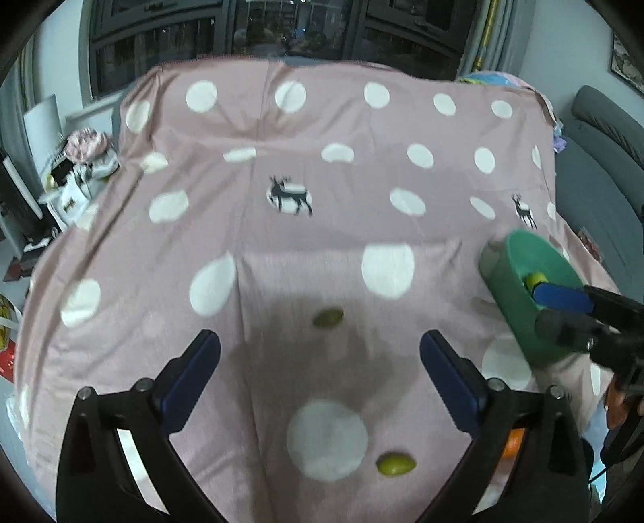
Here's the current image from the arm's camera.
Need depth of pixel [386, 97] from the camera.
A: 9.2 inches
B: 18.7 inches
B
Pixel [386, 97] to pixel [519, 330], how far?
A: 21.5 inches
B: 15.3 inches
A
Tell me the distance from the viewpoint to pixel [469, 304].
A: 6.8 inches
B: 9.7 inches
B
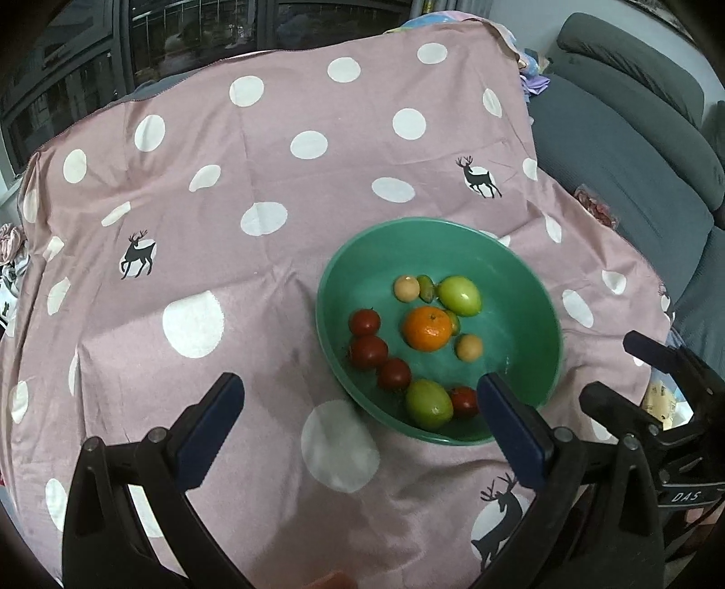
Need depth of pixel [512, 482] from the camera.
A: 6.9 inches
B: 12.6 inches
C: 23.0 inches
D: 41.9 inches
A
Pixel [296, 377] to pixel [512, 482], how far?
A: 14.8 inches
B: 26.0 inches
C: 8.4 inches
C
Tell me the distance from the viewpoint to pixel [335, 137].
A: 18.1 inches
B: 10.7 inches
A
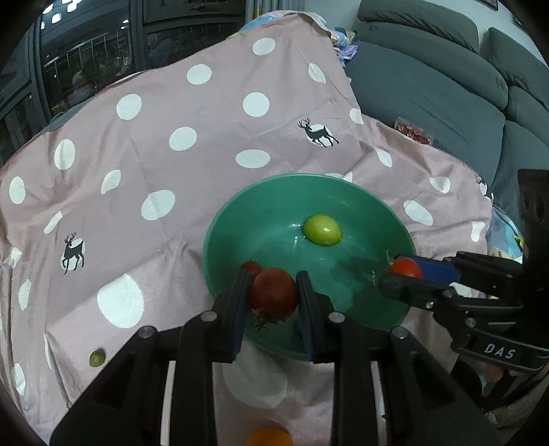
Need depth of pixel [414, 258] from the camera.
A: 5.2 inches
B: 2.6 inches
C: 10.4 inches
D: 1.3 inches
A
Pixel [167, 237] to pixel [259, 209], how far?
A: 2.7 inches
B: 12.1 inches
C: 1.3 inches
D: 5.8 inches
D
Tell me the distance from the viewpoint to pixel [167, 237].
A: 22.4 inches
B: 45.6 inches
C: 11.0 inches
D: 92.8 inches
C
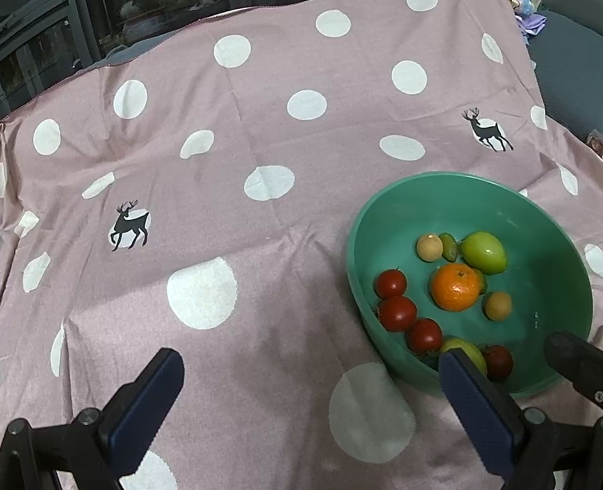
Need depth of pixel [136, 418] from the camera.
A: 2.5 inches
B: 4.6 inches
A
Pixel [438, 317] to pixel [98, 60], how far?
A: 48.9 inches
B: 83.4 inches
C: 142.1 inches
A
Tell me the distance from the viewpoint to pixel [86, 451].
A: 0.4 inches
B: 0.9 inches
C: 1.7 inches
C
